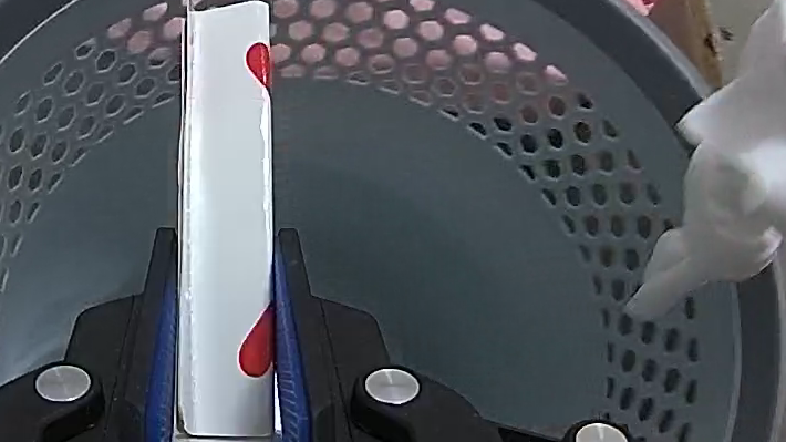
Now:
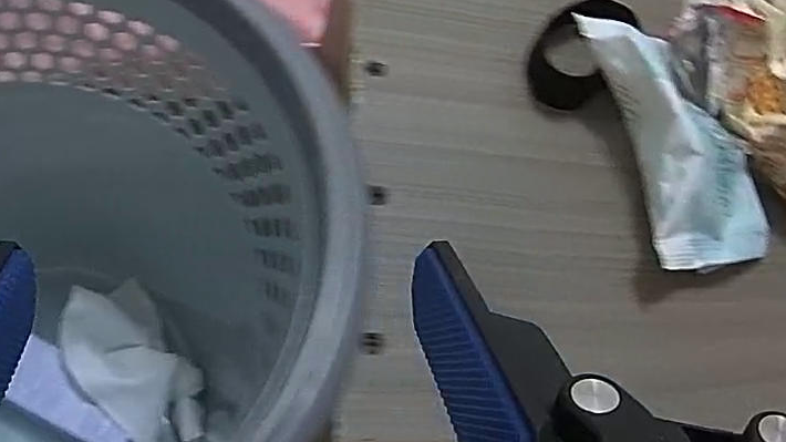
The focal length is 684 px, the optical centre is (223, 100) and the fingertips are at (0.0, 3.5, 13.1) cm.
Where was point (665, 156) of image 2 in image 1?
out of view
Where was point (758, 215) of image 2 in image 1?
out of view
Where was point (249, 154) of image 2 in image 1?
[602, 180]
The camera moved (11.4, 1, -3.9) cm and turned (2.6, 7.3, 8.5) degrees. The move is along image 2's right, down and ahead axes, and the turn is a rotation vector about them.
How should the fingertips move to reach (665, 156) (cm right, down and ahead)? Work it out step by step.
Match in image 1: out of view, so can't triangulate
Depth: about 20.8 cm
Right of the camera: about 15.9 cm
Down from the camera: about 2.0 cm
From the fingertips = (right, down, depth) - fingertips = (15.9, 2.0, 20.8) - (0.0, 3.5, 13.1) = (15.9, -1.5, 7.7) cm
Would the fingertips close on that exact spot? no
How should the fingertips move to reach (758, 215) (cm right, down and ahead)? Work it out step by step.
Match in image 1: out of view, so can't triangulate
Depth: about 21.2 cm
Right of the camera: about 21.8 cm
Down from the camera: about 4.7 cm
From the fingertips = (right, down, depth) - fingertips = (21.8, 4.7, 21.2) - (0.0, 3.5, 13.1) = (21.8, 1.2, 8.1) cm
Would the fingertips close on that exact spot? no
